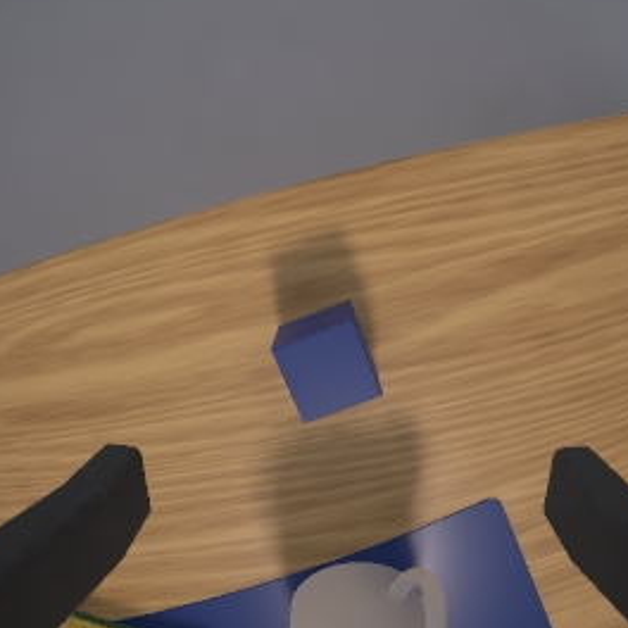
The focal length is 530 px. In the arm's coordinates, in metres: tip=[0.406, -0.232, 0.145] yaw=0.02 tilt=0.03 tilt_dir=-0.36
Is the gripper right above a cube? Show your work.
Cube: pixel (327, 362)
Where the gripper would land: (339, 336)
Gap right in the image ≈ -0.006 m
Gap up in the image ≈ -0.011 m
Image right, in the arm's axes = (cos(yaw), sin(yaw)) = (cos(0.02), sin(0.02)) = (1.000, 0.020)
Image up, in the arm's axes = (-sin(yaw), cos(yaw)) = (-0.020, 1.000)
Move = gap right × image right + gap up × image up = -0.006 × (1.000, 0.020) + (-0.011) × (-0.020, 1.000) = (-0.006, -0.011) m
Goal = tip + move = (0.406, -0.232) + (-0.006, -0.011) = (0.400, -0.243) m
Distance to move = √((-0.006)² + (-0.011)²) = 0.013 m
Lined up (within 0.02 m)? 0.013 < 0.02, so yes
